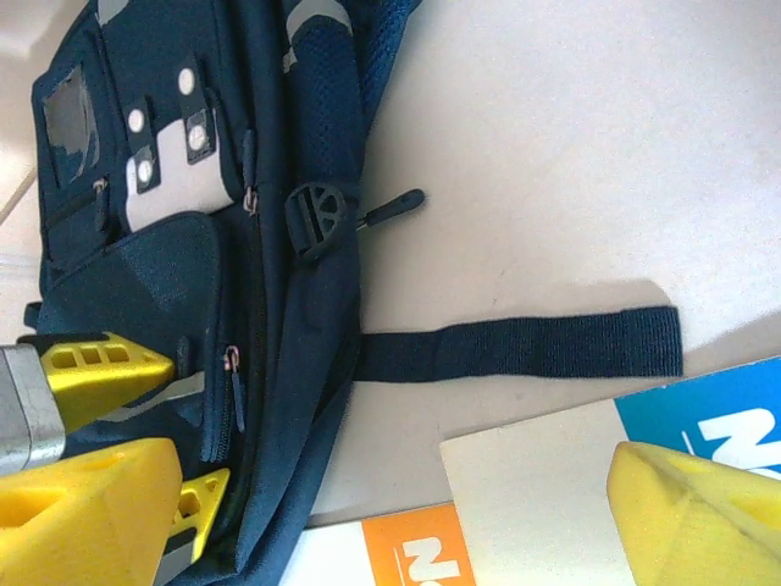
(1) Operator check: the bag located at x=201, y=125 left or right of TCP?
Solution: Left
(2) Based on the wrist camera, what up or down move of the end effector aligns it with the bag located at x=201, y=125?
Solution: Up 3.6 cm
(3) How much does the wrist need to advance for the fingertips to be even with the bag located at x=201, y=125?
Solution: 21.1 cm
